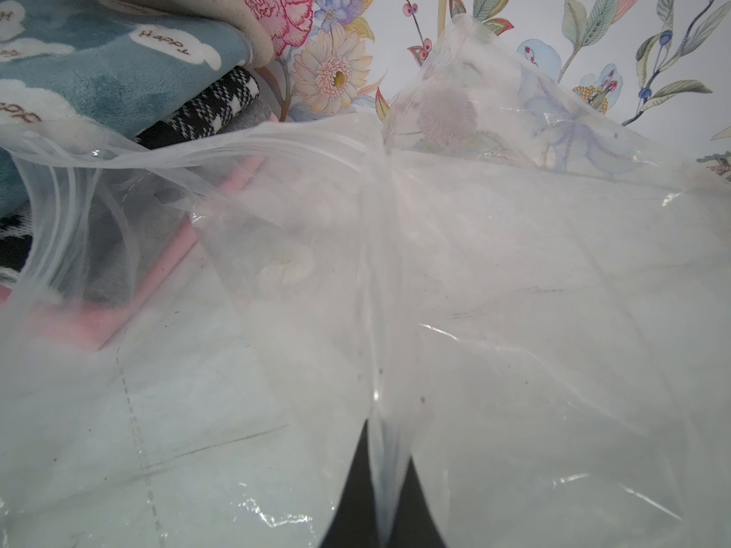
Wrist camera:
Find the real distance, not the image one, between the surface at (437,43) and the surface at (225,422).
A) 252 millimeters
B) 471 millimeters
B) 471 millimeters
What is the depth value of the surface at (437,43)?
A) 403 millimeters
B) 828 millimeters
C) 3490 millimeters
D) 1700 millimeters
A) 403 millimeters
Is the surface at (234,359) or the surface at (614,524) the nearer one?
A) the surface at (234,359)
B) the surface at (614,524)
B) the surface at (614,524)
